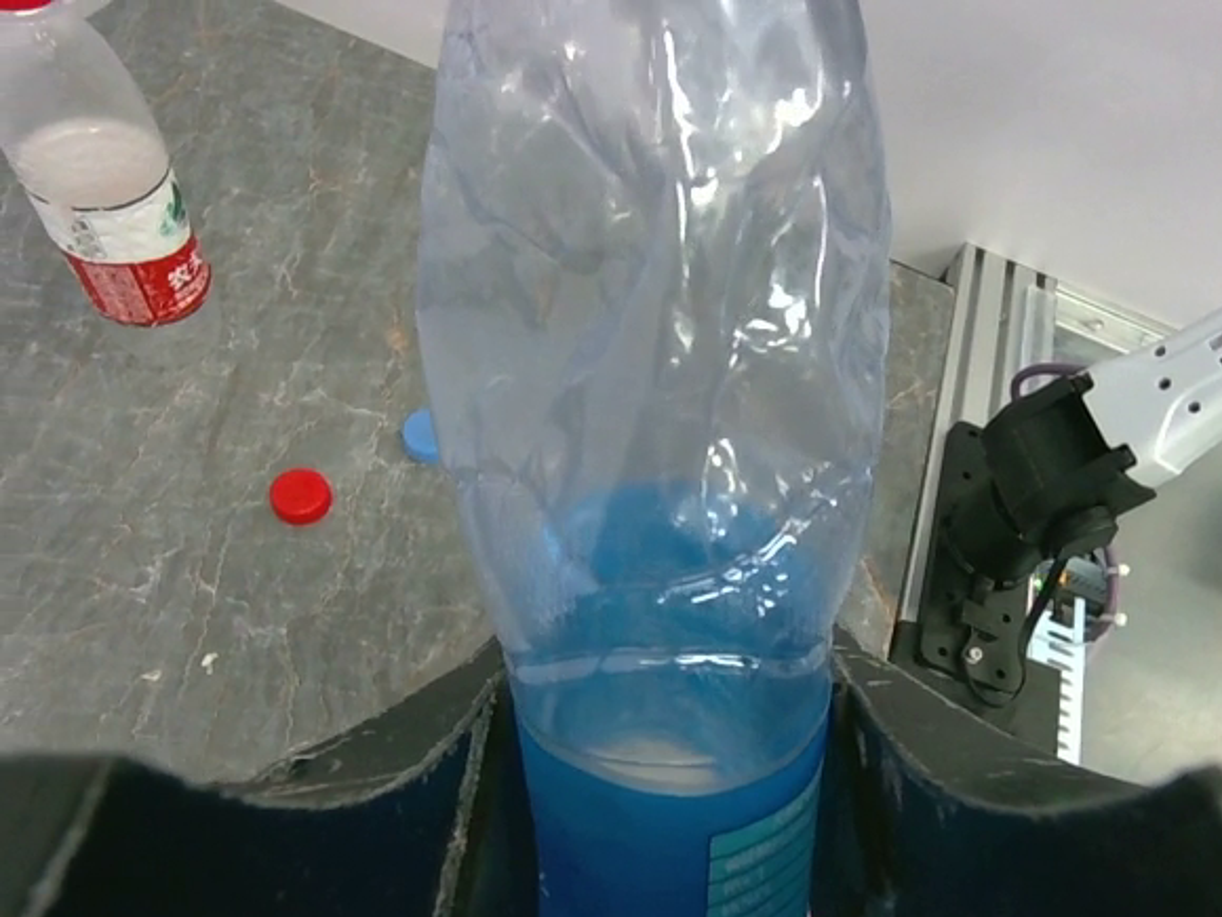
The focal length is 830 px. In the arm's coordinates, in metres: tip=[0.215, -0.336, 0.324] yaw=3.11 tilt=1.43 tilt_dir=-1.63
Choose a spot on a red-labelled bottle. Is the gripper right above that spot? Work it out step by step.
Red-labelled bottle: pixel (81, 142)
Where the gripper would land: (554, 867)
Offset right in the image ≈ -0.246 m
Offset up in the image ≈ 0.269 m
Image right, in the arm's axes = (cos(yaw), sin(yaw)) = (cos(3.11), sin(3.11)) = (-1.000, 0.032)
Image up, in the arm's axes = (-sin(yaw), cos(yaw)) = (-0.032, -1.000)
Move = offset right × image right + offset up × image up = -0.246 × (-1.000, 0.032) + 0.269 × (-0.032, -1.000) = (0.237, -0.277) m
Goal = tip + move = (0.215, -0.336) + (0.237, -0.277) = (0.452, -0.613) m
Distance to move = √(0.237² + (-0.277)²) = 0.365 m
Lined up (within 0.02 m)? 0.365 ≥ 0.02, so no
